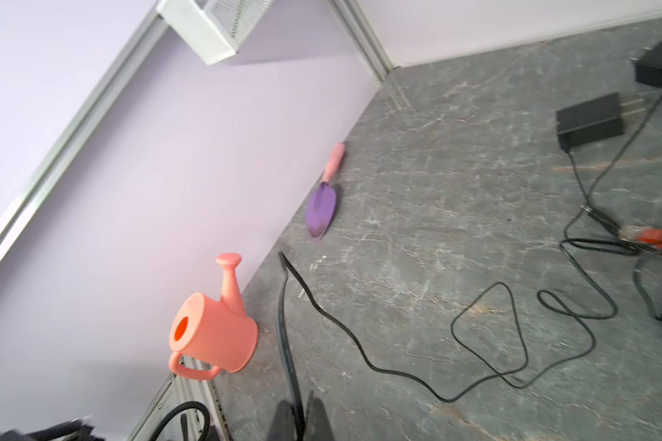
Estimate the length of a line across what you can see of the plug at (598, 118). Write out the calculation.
True size ≈ 4.0 cm
Endpoints: (593, 99), (605, 138)
Size in pixels = sqrt((605 - 593)^2 + (138 - 99)^2) = 41 px
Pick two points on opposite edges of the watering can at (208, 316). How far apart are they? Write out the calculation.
True size ≈ 12.2 cm
Endpoints: (175, 317), (247, 316)
Size in pixels = sqrt((247 - 175)^2 + (317 - 316)^2) = 72 px
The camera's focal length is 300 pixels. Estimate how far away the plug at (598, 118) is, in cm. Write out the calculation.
Distance = focal length * true size / size in pixels = 300 * 4.0 / 41 = 29.3 cm
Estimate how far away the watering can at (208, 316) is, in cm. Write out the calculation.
Distance = focal length * true size / size in pixels = 300 * 12.2 / 72 = 50.8 cm
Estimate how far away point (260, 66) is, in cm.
58.8
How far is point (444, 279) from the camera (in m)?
0.357
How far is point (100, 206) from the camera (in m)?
0.528
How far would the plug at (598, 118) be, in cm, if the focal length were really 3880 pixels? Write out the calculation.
Distance = focal length * true size / size in pixels = 3880 * 4.0 / 41 = 378.5 cm
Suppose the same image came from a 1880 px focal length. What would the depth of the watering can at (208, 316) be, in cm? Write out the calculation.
Distance = focal length * true size / size in pixels = 1880 * 12.2 / 72 = 318.6 cm
